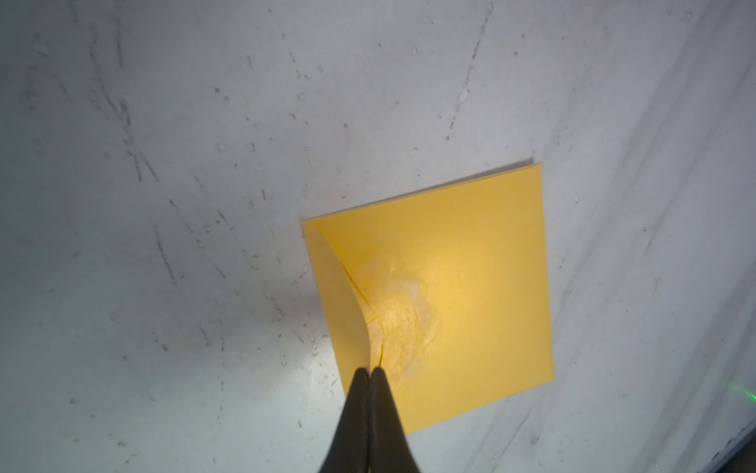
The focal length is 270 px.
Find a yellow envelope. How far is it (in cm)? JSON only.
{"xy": [429, 265], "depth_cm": 12.1}
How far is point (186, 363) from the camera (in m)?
0.109
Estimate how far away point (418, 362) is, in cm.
12.8
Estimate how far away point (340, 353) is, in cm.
12.1
